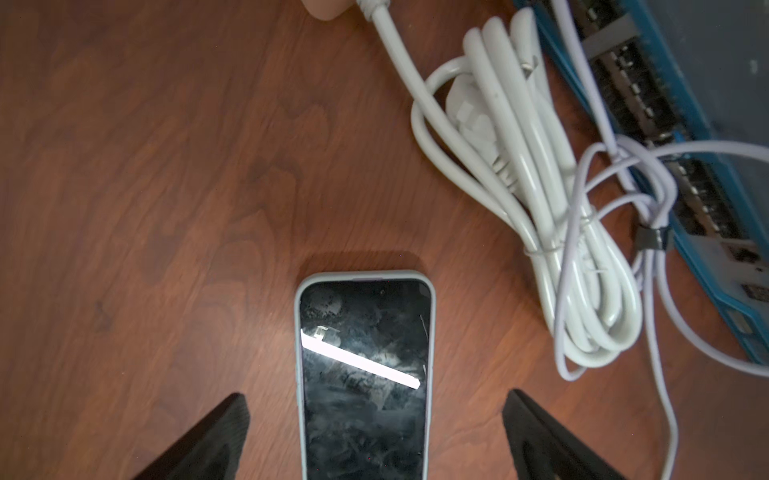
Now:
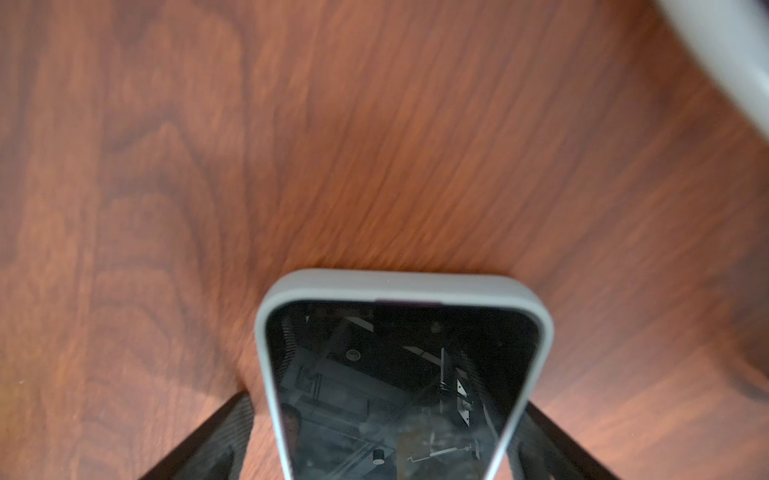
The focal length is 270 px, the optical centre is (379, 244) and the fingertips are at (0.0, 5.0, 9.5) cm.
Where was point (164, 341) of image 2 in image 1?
[230, 328]
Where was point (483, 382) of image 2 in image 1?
[410, 325]
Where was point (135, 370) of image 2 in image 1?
[206, 355]
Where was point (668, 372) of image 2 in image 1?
[510, 322]
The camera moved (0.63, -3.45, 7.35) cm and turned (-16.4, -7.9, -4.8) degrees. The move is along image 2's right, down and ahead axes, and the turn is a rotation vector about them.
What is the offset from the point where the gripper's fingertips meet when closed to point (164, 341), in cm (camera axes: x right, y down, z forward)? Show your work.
Match in image 1: (230, 328)
Lens distortion: small
Without the rotation = (230, 328) rotated by (16.4, 7.9, 4.8) degrees = (277, 236)
Shift in x = 277 - 164 = 113 px
Pixels from centre = 277 - 379 = -102 px
Depth = (focal length * move right - pixels from centre * move ahead) / shift = (270 * 0.63 - (-102) * 7.35) / 113 = (170.1 - (-749.7)) / 113 = 919.8 / 113 = 8.1 cm
Right of the camera: about -6.5 cm
Down from the camera: about 2.7 cm
Offset = (right, down, depth) - fingertips = (-6.5, 2.7, 8.1) - (0.0, 5.0, 9.5) = (-6.5, -2.3, -1.4) cm
Between the fingers? no
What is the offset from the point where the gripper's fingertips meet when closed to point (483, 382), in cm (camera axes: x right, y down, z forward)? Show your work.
Match in image 1: (410, 325)
Lens distortion: small
Without the rotation = (410, 325) rotated by (16.4, 7.9, 4.8) degrees = (443, 250)
Shift in y = 250 - 382 = -132 px
Pixels from centre = 250 - 244 = 6 px
Depth = (focal length * move down - pixels from centre * move ahead) / shift = (270 * (-3.45) - 6 * 7.35) / (-132) = (-931.5 - 44.1) / (-132) = -975.6 / (-132) = 7.4 cm
Right of the camera: about 2.8 cm
Down from the camera: about 3.6 cm
Offset = (right, down, depth) - fingertips = (2.8, 3.6, 7.4) - (0.0, 5.0, 9.5) = (2.8, -1.4, -2.1) cm
Between the fingers? no
